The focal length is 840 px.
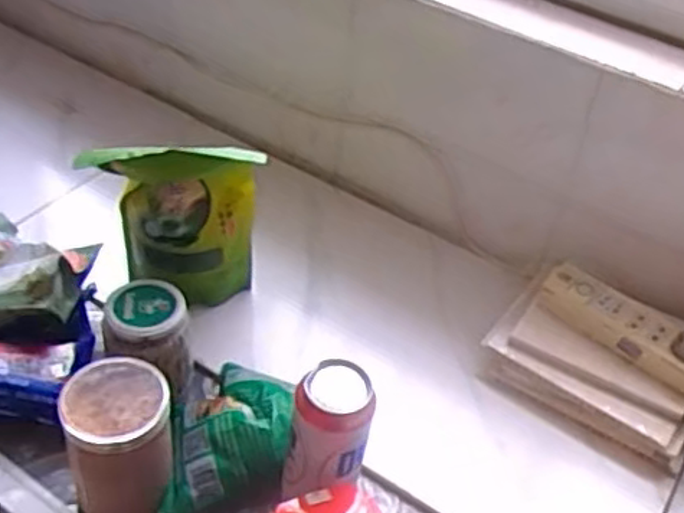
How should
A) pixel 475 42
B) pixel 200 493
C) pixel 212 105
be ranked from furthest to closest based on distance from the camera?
1. pixel 212 105
2. pixel 475 42
3. pixel 200 493

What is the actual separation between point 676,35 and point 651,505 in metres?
0.50

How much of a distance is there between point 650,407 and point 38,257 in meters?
0.64

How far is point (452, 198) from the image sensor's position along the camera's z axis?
102.5 cm

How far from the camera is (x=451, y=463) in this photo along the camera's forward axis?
0.89 m

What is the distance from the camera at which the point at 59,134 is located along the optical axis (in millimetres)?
1178

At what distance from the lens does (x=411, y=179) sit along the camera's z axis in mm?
1049

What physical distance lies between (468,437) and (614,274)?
0.25 meters

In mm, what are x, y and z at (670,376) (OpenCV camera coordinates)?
(325, 119, 824)

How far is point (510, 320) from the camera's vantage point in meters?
0.89

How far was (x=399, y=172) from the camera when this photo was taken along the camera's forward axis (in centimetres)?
105.5

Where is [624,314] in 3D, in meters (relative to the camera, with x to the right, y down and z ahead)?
(0.292, 0.060, 0.861)

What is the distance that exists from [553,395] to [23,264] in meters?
0.56

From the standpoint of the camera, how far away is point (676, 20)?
2.958 feet

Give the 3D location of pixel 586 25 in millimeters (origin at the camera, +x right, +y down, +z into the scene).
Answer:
(276, -260, 934)

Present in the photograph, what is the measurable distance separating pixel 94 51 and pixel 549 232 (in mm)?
741

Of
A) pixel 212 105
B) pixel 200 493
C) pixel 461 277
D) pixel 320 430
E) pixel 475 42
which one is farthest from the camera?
pixel 212 105

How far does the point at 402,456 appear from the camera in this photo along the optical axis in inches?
35.78

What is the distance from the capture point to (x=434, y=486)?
88.6 centimetres

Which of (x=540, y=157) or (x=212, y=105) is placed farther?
(x=212, y=105)

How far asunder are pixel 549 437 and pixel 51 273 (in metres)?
0.53

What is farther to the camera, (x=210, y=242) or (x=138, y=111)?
(x=138, y=111)

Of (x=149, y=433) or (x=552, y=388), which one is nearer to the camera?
(x=149, y=433)
